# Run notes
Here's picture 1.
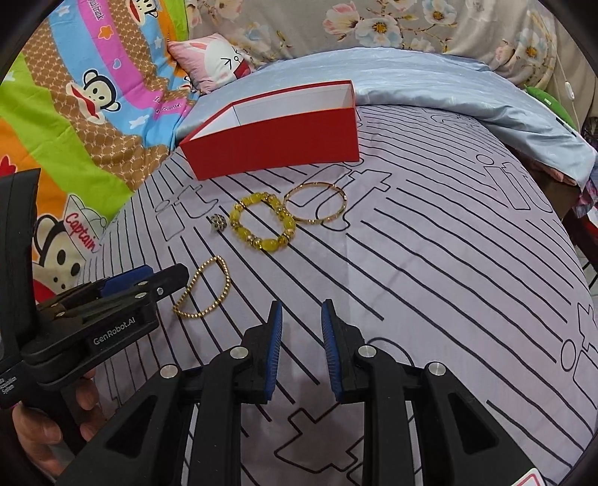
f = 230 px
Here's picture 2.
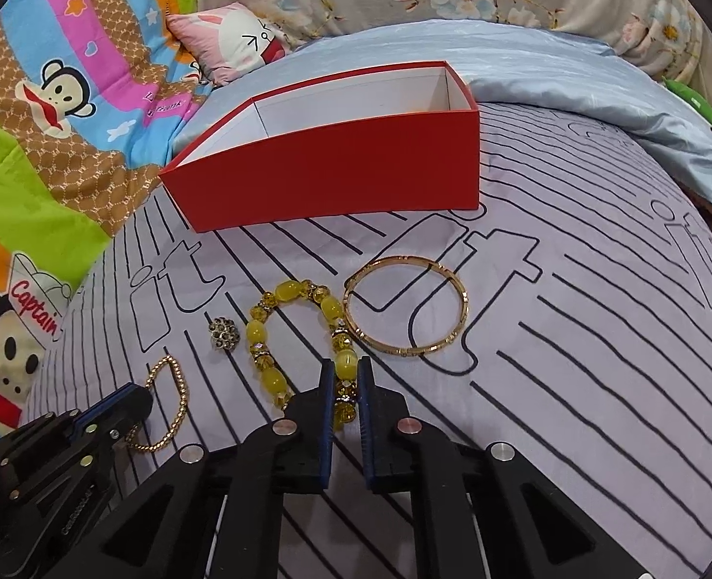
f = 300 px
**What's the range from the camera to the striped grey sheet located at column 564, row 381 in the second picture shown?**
The striped grey sheet located at column 564, row 381 in the second picture shown sits about 10.2 cm away.

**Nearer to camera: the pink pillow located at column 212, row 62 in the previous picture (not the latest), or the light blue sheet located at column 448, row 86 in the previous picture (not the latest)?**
The light blue sheet is the nearer one.

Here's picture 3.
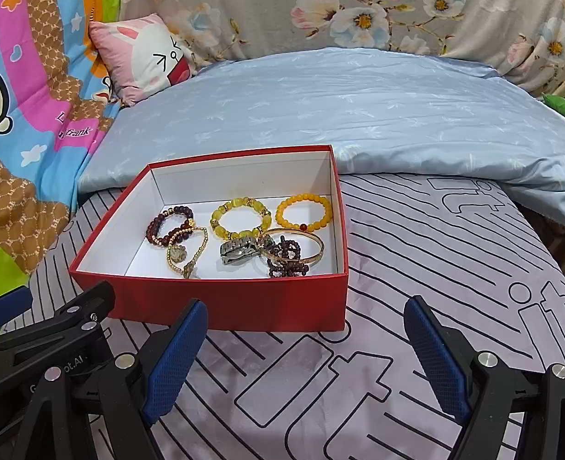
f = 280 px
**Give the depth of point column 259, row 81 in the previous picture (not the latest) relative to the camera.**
52.6 cm or so.

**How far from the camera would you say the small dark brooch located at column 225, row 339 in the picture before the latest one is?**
The depth is 14.8 cm.

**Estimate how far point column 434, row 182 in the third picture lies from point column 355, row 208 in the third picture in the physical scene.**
That's roughly 12.6 cm.

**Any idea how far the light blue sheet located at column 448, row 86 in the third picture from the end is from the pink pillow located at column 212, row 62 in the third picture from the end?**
I'd say 92.1 cm.

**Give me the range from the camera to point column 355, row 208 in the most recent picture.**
Maybe 31.0 cm.

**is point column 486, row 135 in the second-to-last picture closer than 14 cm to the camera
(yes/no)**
no

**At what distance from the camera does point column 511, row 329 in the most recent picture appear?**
Around 16.6 cm.

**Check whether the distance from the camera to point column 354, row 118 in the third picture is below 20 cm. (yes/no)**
no

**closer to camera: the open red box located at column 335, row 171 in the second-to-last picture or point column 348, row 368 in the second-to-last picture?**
Point column 348, row 368 in the second-to-last picture is in front.

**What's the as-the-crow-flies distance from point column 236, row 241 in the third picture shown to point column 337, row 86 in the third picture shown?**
It comes to 52.1 cm.

